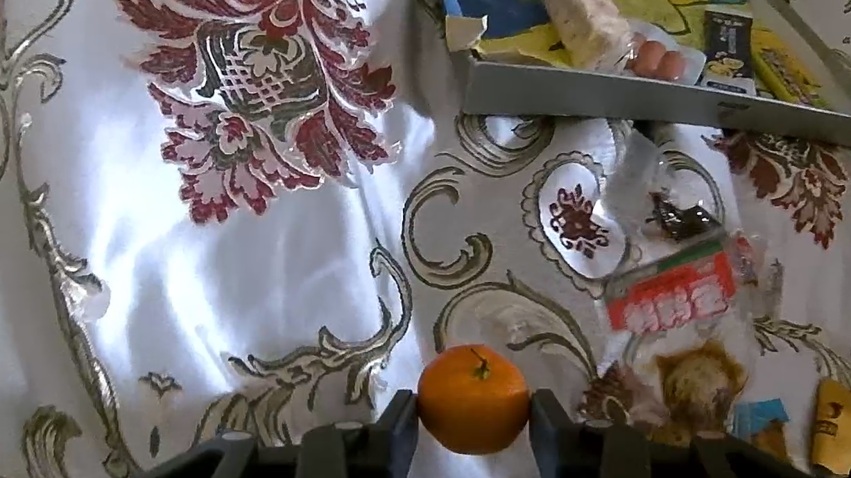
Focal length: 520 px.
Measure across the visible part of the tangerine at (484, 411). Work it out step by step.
True size ≈ 3.4 cm
Edges: (433, 360), (513, 440)
Size in the image = sqrt((513 - 433)^2 + (440 - 360)^2) = 113 px
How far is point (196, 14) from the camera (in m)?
0.196
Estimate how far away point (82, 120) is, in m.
0.144
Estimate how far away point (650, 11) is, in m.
0.373
